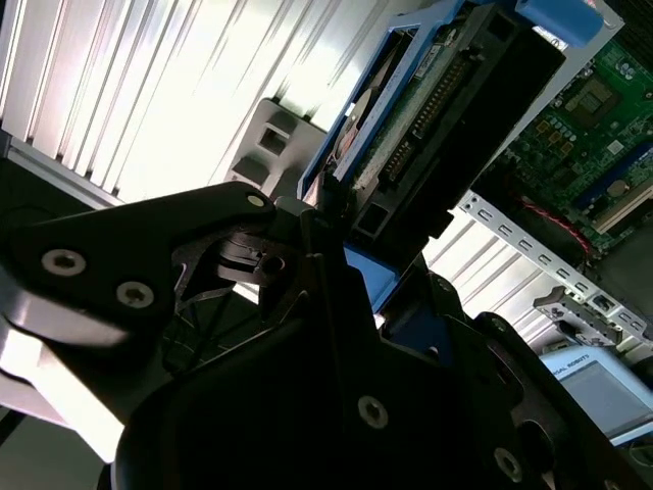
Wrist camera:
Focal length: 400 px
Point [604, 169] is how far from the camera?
Looking through the camera, point [604, 169] is about 17.2 in away.
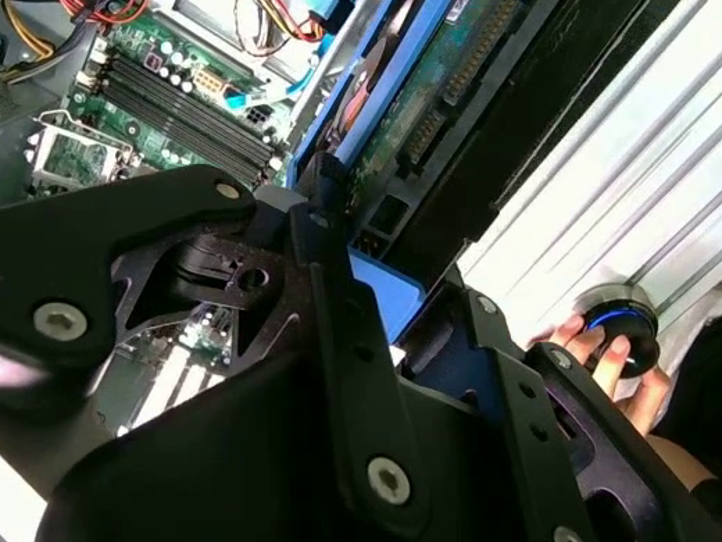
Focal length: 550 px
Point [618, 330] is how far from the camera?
Looking through the camera, point [618, 330] is about 17.5 in away.
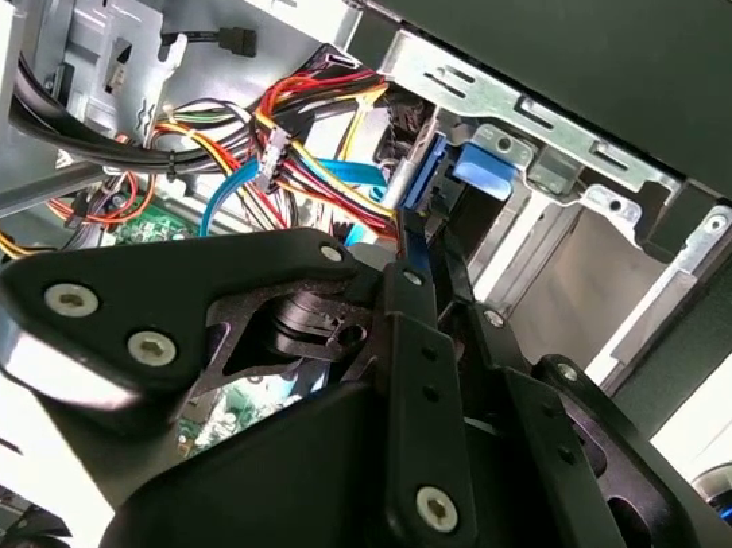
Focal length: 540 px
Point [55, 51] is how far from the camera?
Looking through the camera, point [55, 51] is about 11.8 in away.
